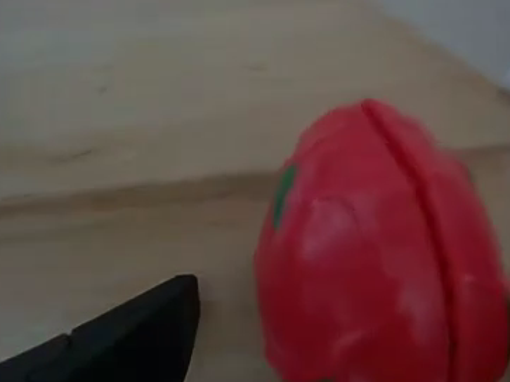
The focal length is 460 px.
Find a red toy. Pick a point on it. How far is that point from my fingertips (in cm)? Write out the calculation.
Where the fingertips would meet: at (361, 299), depth ≈ 11.0 cm
Red toy: at (389, 327), depth ≈ 7.6 cm
Ahead = object depth - fingertip depth = 7.6 - 11.0 = -3.4 cm
Right of the fingertips ≈ 0.2 cm
Down from the fingertips ≈ -0.1 cm
Straight-line distance = sqrt(ahead^2 + right^2 + down^2) = sqrt((-3.4)^2 + 0.2^2 + (-0.1)^2) = 3.4 cm
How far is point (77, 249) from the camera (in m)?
0.115
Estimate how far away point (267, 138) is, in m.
0.122
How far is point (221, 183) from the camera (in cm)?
12.0
